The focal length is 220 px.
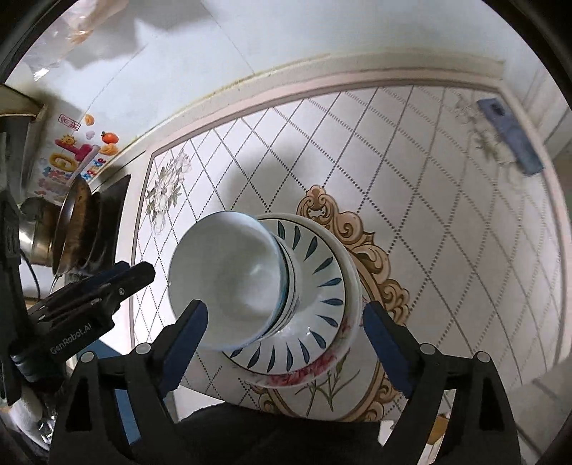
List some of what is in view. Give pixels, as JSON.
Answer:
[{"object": "blue phone", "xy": [508, 135]}, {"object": "dark pan", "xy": [74, 228]}]

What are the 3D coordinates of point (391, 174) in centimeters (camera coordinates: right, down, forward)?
(13.7, -8.7, 25.2)

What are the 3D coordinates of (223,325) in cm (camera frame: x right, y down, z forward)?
(-5.6, 7.6, 18.8)

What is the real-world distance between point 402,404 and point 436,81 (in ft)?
1.649

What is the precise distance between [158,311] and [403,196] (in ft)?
1.449

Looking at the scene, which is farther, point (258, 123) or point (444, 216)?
point (258, 123)

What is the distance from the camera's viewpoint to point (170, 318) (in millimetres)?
337

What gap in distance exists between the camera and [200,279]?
20.6 cm

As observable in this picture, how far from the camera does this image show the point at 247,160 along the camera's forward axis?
34.1 centimetres

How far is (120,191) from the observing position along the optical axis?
0.507 m

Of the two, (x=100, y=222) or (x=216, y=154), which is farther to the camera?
(x=100, y=222)

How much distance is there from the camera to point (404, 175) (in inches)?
9.65

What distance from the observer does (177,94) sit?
1.162 ft

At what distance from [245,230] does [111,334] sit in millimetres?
542

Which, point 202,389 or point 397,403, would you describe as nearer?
point 397,403

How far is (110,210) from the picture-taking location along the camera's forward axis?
0.493m

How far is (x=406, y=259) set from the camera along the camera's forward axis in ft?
0.745

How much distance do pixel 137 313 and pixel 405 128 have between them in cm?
59.6
